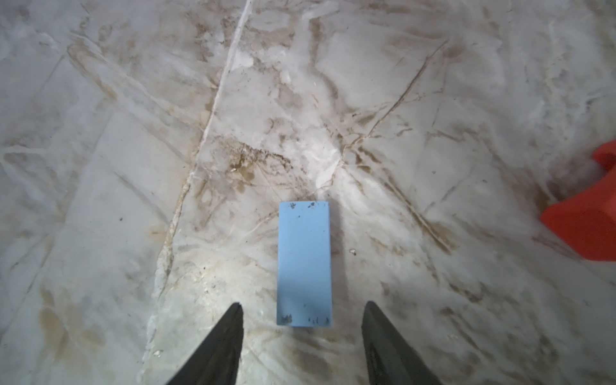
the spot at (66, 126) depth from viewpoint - 17.0 centimetres
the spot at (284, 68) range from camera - 16.3 centimetres
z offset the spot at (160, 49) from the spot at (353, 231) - 4.6 centimetres
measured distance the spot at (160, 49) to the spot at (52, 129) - 10.3 centimetres
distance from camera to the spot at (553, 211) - 11.8 centimetres
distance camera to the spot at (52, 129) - 17.0 centimetres
